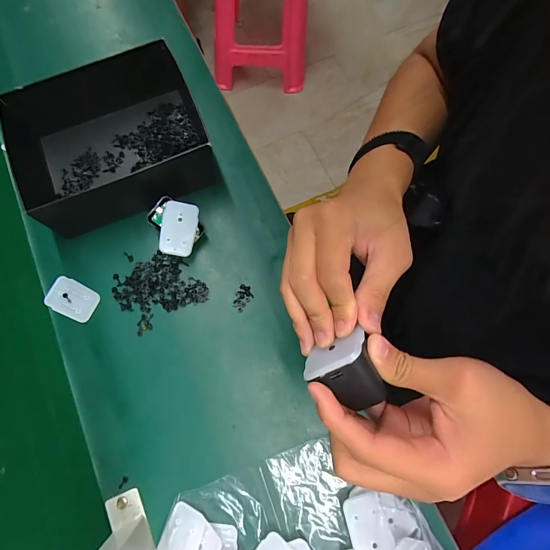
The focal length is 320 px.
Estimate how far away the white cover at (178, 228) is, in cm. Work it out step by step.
Edge pixels: (184, 202), (175, 256)
True size ≈ 7.0 cm
Size in the image = sqrt((184 - 175)^2 + (256 - 202)^2) = 55 px
Depth = focal length * true size / size in the image = 320 * 7.0 / 55 = 40.7 cm
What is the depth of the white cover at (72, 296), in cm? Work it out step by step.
Edge pixels: (50, 287), (94, 312)
True size ≈ 6.6 cm
Size in the image = sqrt((94 - 50)^2 + (312 - 287)^2) = 51 px
Depth = focal length * true size / size in the image = 320 * 6.6 / 51 = 41.4 cm
